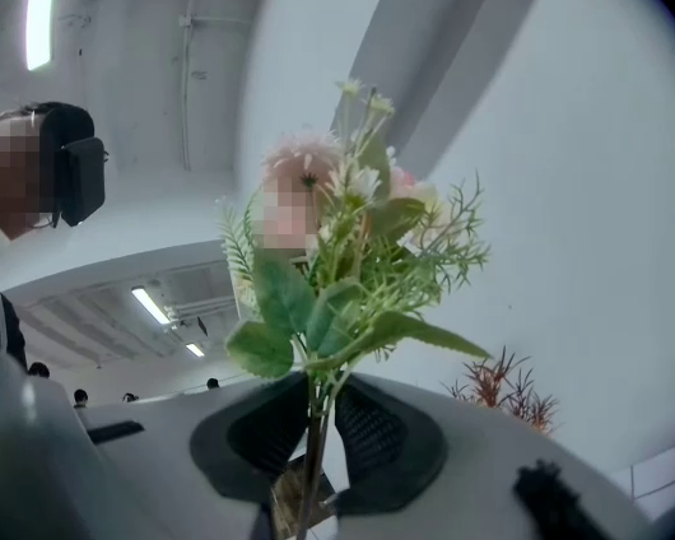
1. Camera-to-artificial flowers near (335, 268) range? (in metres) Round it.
0.10
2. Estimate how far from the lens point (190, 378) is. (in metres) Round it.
3.59
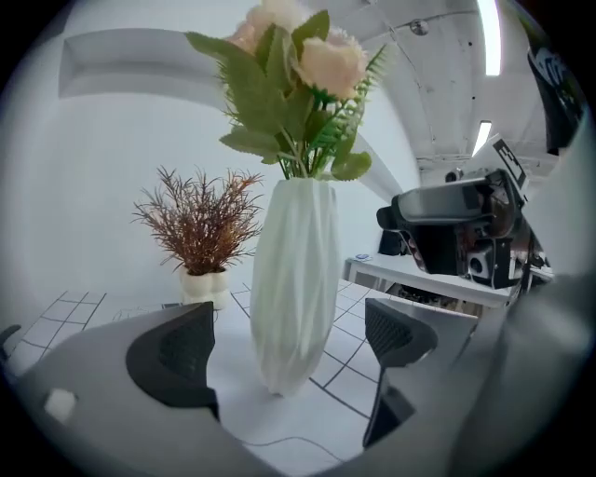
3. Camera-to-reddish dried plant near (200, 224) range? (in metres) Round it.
0.20
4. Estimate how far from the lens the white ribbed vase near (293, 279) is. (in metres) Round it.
0.08
